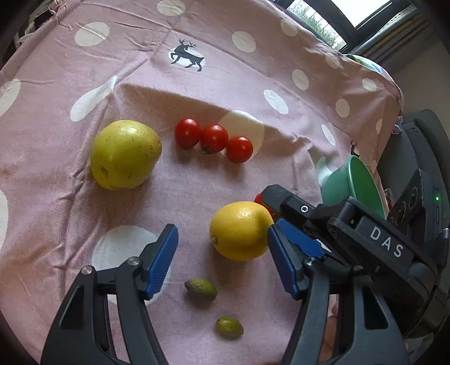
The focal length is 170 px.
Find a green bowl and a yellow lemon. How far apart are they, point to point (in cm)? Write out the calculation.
Green bowl: pixel (349, 185), depth: about 18.6 cm
Yellow lemon: pixel (238, 227), depth: about 11.8 cm
Difference in the image plane: about 15.7 cm
Depth difference = 18.6 - 11.8 = 6.8 cm
Distance = sqrt(difference in the image plane^2 + depth difference^2) = sqrt(15.7^2 + 6.8^2) = 17.1 cm
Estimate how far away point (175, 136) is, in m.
0.163
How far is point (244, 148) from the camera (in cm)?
18.3
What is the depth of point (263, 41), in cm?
31.7
